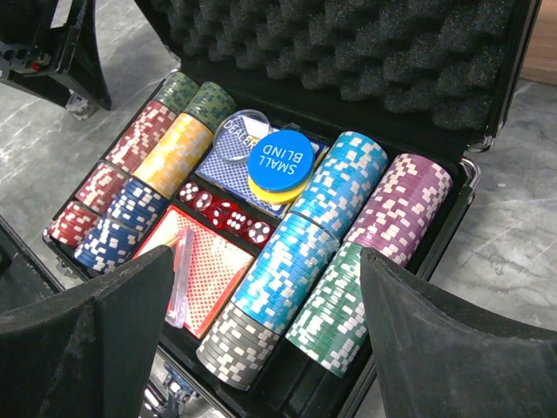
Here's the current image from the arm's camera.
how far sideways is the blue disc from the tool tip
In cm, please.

0.7 centimetres to the right

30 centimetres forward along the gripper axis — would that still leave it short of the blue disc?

no

